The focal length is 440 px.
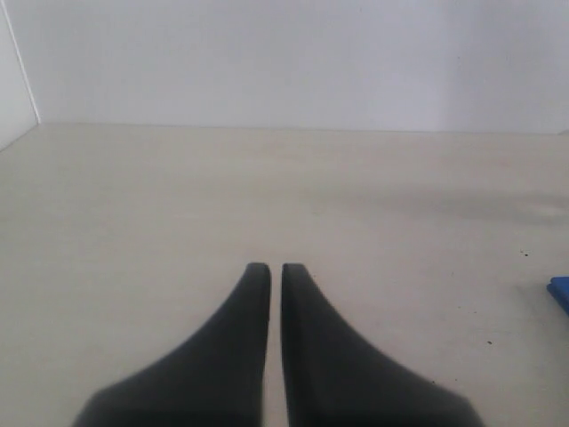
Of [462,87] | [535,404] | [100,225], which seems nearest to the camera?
[535,404]

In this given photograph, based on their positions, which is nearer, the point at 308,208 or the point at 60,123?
the point at 308,208

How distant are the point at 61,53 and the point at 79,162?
0.167 meters

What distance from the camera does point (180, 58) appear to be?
2.033 ft

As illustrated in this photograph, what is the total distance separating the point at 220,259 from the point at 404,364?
0.186 m

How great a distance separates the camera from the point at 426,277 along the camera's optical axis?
39.4 centimetres

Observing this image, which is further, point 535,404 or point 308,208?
point 308,208

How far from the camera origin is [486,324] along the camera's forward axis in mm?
348

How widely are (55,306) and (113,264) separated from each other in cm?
6.0

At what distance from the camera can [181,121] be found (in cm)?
67.7

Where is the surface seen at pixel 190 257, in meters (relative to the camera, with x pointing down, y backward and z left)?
(0.061, -0.417, 0.088)

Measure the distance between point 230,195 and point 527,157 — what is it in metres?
0.399

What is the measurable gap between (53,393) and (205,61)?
1.498 ft

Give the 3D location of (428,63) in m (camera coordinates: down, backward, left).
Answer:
(-0.179, -0.604, -0.199)

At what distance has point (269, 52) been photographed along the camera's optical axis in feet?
1.995

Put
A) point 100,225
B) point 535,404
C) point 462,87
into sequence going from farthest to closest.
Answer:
point 462,87, point 100,225, point 535,404

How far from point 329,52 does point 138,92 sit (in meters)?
0.286

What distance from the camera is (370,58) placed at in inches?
23.82

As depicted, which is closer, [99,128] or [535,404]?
[535,404]

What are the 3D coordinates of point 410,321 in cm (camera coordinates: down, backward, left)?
(10.2, -35.2, -10.2)

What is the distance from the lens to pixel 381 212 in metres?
0.483

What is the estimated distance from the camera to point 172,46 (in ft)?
2.005

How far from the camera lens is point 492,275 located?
1.297 feet
